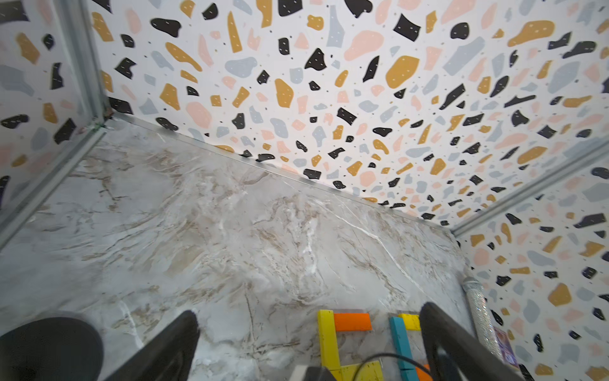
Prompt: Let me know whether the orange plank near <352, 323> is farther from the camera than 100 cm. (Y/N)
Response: N.

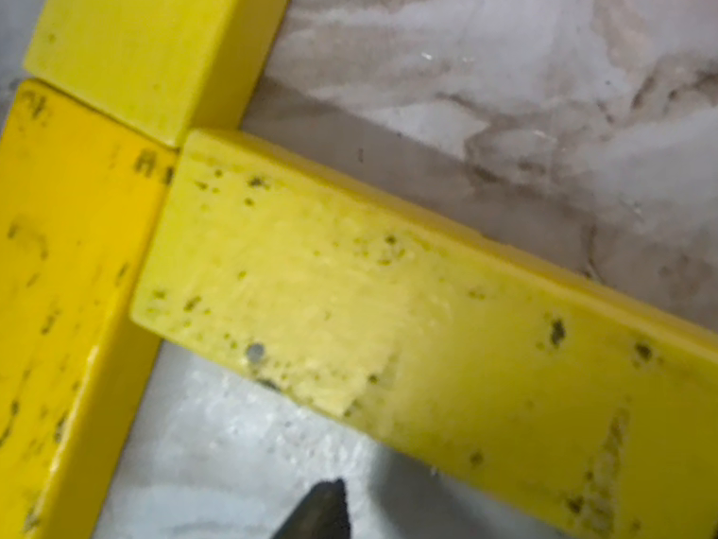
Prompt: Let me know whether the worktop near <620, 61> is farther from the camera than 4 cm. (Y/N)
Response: Y.

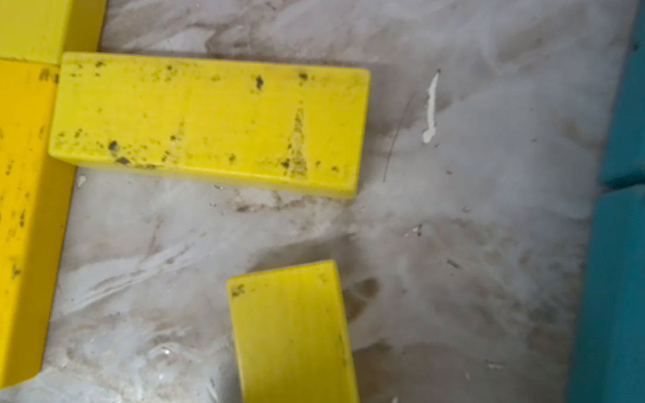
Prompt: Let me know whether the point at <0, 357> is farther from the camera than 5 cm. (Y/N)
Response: Y.

